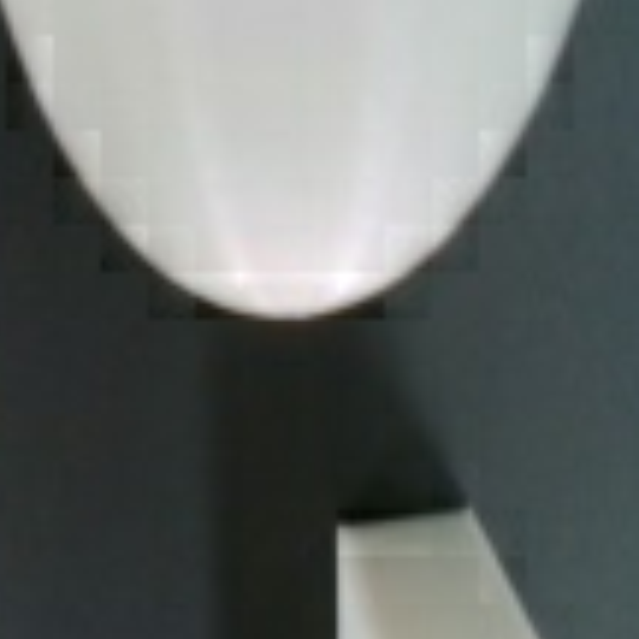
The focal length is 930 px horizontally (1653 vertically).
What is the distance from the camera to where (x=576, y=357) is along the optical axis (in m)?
0.140

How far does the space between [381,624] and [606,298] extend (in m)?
0.045

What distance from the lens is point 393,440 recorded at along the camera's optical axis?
0.136 m

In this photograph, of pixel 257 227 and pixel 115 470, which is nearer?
pixel 257 227

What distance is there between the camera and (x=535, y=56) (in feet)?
0.275

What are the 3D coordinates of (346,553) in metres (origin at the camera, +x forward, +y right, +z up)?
(0.131, 0.004, -0.018)

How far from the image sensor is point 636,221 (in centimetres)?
13.8

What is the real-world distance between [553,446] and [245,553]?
0.046m

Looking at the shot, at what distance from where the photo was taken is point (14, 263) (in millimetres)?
121

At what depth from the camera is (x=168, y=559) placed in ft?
0.434

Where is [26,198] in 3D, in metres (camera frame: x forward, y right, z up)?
(0.120, -0.038, 0.009)

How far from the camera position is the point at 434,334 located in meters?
0.135

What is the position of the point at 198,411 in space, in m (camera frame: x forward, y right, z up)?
(0.129, -0.017, -0.007)

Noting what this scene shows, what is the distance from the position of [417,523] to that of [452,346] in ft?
0.049

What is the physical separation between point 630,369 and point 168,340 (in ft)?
0.219

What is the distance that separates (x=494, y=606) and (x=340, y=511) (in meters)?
0.024

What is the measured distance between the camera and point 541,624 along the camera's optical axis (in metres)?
0.145

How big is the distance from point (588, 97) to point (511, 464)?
0.101 feet

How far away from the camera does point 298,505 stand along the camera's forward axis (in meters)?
0.135

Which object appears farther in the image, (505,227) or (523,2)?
(505,227)

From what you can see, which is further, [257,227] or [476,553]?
[476,553]
